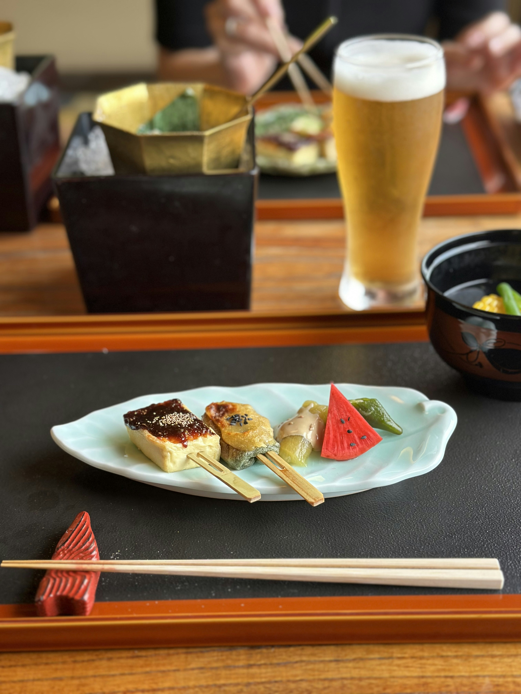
The estimate for the length of the tall beer glass at (385, 160) is seventeen centimetres.
A gripper closing on the tall beer glass at (385, 160) needs an opening of about six centimetres.
Of the wooden chopstick at (307, 561) and the gold foil paper box at (173, 145), the camera is farther from the gold foil paper box.
